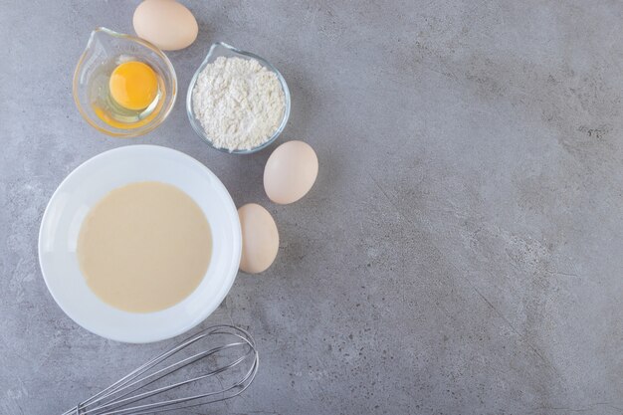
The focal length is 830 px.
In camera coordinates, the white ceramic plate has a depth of 27.4 inches.
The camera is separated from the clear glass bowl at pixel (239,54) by 28.2 inches.
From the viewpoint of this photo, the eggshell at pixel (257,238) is 27.5 inches away.
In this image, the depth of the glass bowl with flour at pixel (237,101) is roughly 27.8 inches.
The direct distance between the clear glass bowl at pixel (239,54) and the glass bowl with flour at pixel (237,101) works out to 1.7 inches.
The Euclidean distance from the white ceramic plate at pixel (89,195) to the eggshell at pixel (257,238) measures 5.7 inches.
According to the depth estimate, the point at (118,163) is 27.4 inches from the camera.
